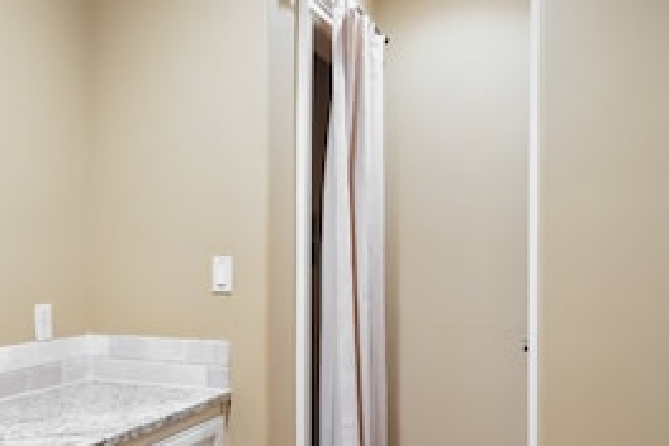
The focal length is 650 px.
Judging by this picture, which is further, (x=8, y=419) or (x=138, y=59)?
(x=138, y=59)

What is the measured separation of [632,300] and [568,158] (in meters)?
0.40

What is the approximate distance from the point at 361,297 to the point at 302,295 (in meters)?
0.40

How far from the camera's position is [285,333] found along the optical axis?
225cm

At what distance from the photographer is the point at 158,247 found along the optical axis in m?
2.23

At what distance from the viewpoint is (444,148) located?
328 cm

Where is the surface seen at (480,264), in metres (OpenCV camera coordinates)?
(0.67, 0.21, 3.19)

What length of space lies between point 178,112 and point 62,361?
954 mm

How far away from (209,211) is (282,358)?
57 cm

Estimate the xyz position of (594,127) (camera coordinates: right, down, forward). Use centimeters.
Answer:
(66, -24, 179)

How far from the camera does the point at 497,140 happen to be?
3192mm

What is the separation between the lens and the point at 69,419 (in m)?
1.70

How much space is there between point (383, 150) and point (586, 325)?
1.67m

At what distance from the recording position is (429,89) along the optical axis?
3.31 m

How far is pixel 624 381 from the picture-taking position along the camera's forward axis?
67.9 inches

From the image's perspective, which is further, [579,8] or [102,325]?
[102,325]

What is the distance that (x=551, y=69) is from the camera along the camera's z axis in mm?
1832

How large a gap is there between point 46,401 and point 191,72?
3.91 ft

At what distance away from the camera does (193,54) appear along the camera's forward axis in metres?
2.22

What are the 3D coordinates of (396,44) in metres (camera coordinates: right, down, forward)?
(0.28, -0.89, 3.38)

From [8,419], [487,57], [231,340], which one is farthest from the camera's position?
[487,57]

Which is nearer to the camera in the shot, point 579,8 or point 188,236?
point 579,8

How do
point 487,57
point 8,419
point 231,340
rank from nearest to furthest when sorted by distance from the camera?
point 8,419 → point 231,340 → point 487,57
